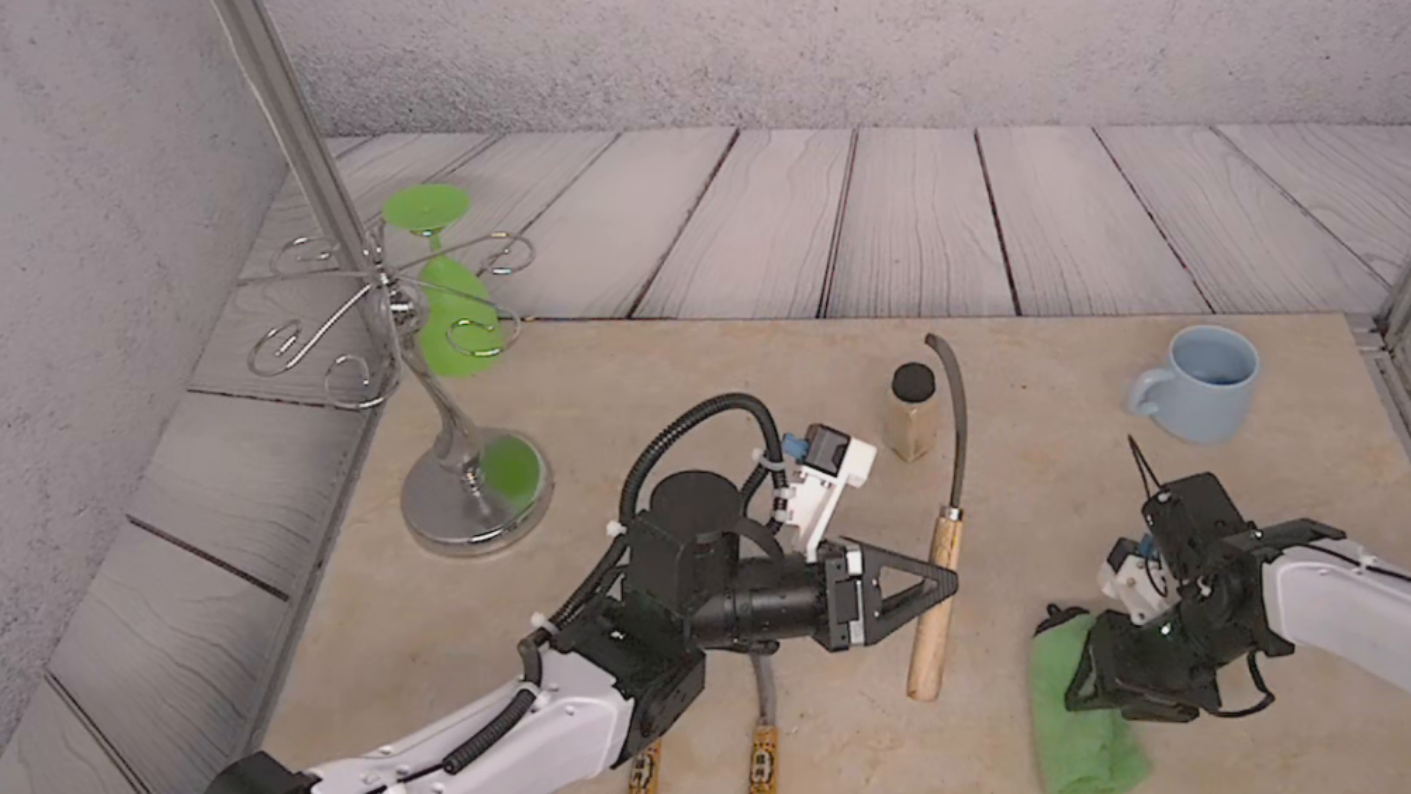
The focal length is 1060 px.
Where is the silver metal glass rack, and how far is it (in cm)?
(469, 490), 107.0 cm
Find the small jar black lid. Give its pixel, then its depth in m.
(909, 394), 1.051 m
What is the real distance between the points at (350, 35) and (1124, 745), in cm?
94.2
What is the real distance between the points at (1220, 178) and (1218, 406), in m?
0.244
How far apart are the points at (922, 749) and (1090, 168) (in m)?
0.615
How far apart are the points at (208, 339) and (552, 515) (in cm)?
34.4
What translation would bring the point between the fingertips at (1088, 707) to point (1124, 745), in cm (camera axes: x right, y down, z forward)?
2.5, 2.6, -2.1
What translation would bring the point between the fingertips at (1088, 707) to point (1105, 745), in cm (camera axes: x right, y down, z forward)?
0.1, 1.5, -5.4
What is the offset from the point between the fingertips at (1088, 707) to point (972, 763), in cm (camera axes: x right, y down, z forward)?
-9.8, 4.7, -0.1
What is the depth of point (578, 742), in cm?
57.5
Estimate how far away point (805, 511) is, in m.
0.720
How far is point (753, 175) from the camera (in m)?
1.120
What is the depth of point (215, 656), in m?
0.928
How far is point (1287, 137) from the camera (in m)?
1.093
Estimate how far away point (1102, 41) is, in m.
1.012
